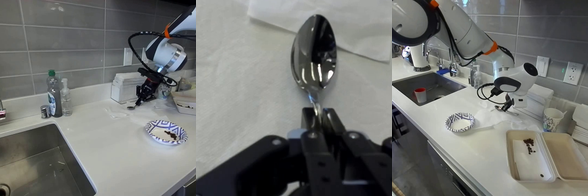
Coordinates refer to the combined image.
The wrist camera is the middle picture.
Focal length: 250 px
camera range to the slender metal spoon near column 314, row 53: 7.2 in
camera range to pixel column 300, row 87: 7.6 in
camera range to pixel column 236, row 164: 4.0 in
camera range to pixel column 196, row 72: 6.6 in
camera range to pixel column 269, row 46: 7.4 in
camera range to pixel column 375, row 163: 4.0 in
